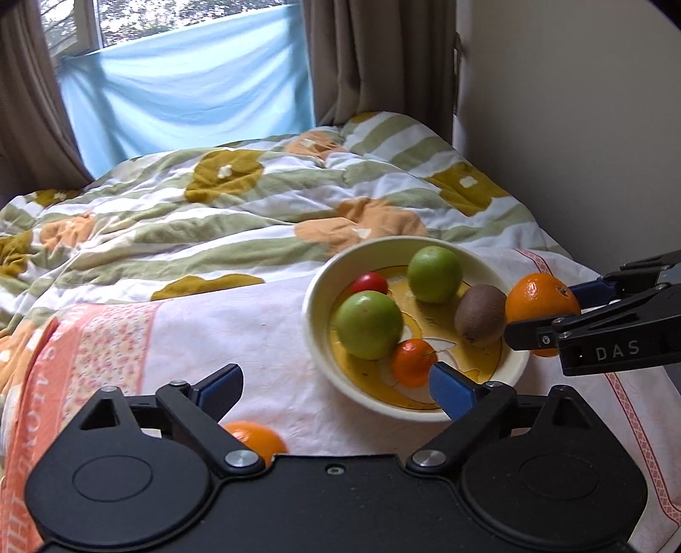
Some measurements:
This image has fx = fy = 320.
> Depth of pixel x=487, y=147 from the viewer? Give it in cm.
103.4 centimeters.
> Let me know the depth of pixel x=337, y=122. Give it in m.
1.110 meters.
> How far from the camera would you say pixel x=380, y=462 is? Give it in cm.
6.3 centimeters.
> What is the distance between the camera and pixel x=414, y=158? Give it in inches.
35.7 inches.
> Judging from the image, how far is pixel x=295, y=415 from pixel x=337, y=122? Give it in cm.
116.6 centimeters.
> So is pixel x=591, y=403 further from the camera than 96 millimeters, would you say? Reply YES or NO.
YES.
